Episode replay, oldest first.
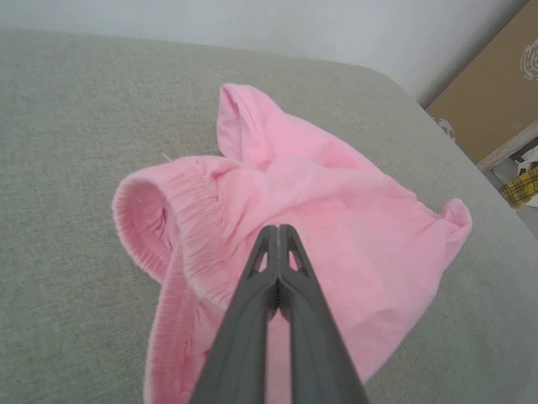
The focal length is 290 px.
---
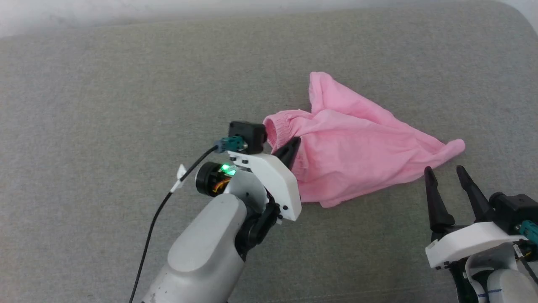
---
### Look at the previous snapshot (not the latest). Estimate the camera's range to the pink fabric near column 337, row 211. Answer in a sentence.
The depth is 17.7 cm.

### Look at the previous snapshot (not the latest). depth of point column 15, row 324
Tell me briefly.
Roughly 13.4 cm.

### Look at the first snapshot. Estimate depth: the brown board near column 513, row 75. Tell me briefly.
69.0 cm.

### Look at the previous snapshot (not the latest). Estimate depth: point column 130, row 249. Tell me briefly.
Depth: 15.3 cm.

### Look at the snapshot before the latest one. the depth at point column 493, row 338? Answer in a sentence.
It's about 25.7 cm away.

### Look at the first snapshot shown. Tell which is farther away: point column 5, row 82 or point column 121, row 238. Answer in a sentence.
Point column 5, row 82, it's more distant.

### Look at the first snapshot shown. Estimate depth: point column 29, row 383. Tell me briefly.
Somewhere near 12.6 cm.

